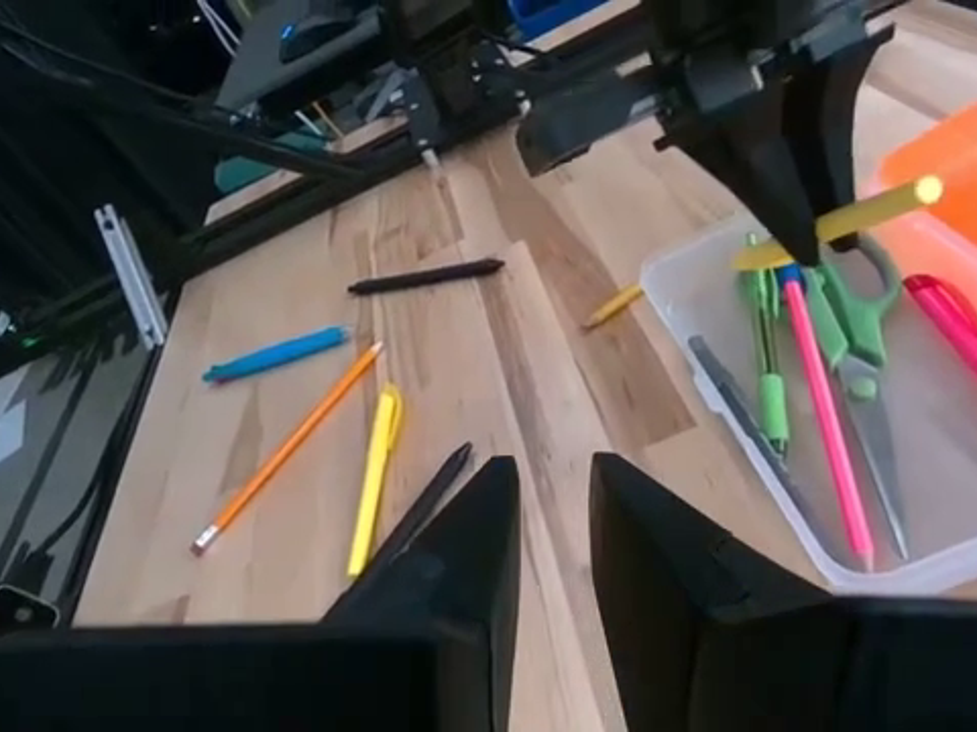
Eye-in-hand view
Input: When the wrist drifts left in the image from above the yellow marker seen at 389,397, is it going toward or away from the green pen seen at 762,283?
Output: Away from.
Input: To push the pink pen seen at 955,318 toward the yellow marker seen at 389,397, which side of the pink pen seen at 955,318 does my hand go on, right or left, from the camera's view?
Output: Right.
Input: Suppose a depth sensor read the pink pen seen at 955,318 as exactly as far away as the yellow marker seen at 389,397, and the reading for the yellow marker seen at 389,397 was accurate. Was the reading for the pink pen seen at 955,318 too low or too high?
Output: Too high.
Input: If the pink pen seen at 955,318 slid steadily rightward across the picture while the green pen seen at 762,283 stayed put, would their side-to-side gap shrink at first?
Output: No.
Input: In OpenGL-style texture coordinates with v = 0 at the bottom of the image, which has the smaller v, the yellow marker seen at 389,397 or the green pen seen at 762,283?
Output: The yellow marker.
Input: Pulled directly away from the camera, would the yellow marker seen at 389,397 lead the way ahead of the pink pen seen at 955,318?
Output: Yes.
